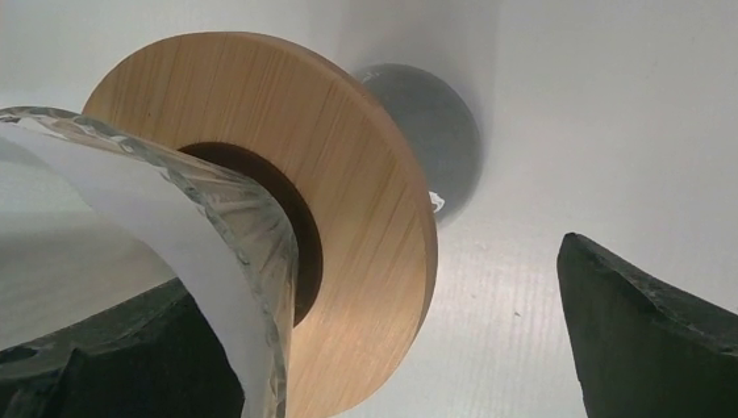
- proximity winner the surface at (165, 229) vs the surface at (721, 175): The surface at (165, 229)
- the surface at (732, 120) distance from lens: 23 cm
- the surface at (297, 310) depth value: 17 cm
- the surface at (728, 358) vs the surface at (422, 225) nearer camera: The surface at (728, 358)
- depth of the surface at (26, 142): 9 cm
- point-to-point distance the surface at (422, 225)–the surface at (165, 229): 7 cm
